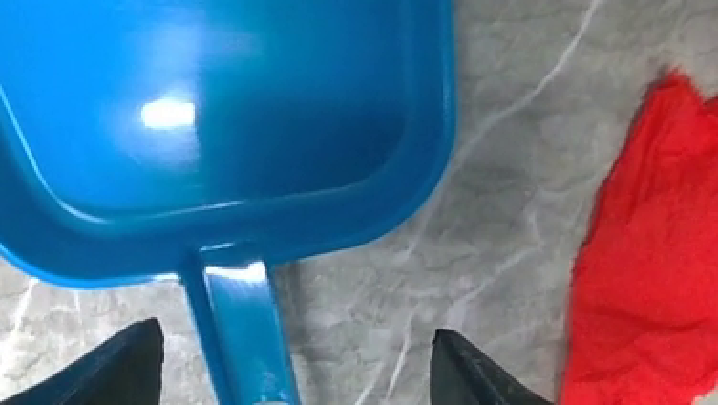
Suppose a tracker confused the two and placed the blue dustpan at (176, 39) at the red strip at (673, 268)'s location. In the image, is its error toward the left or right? right
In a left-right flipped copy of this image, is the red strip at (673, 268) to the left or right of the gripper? left
